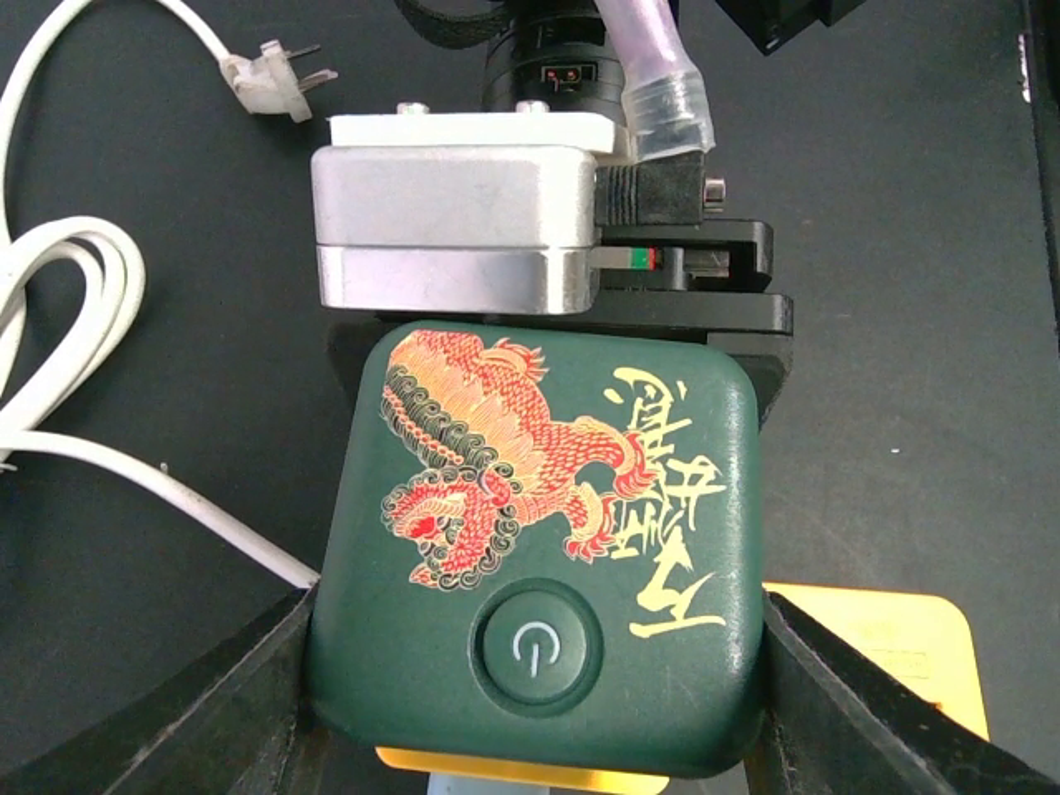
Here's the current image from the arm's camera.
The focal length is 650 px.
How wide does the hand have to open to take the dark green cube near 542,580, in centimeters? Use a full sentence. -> The real width of the dark green cube near 542,580 is roughly 5.6 centimeters.
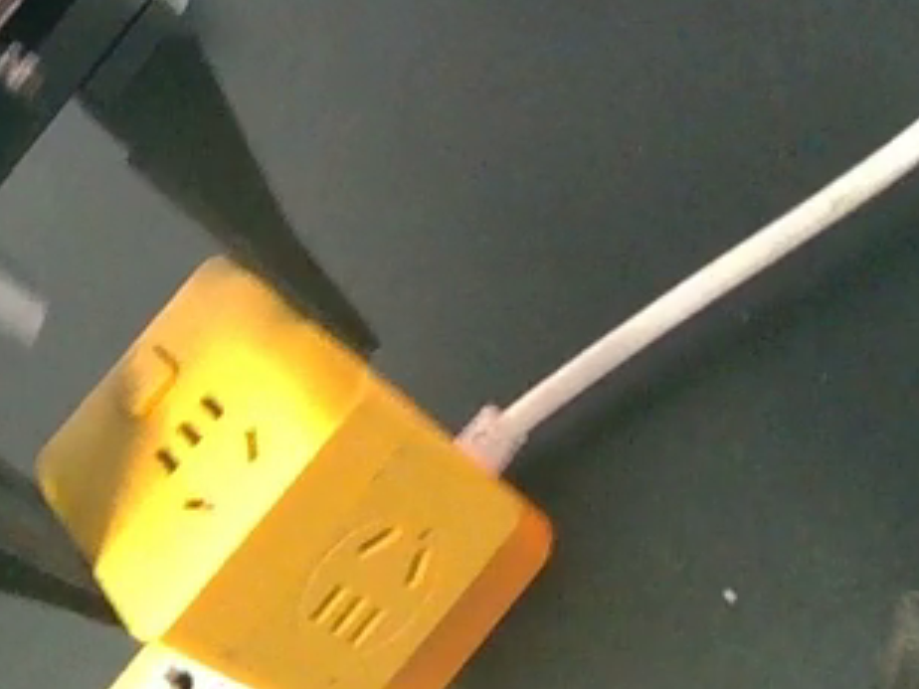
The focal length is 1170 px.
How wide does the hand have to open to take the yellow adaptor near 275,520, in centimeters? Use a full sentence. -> The real width of the yellow adaptor near 275,520 is roughly 8.1 centimeters.
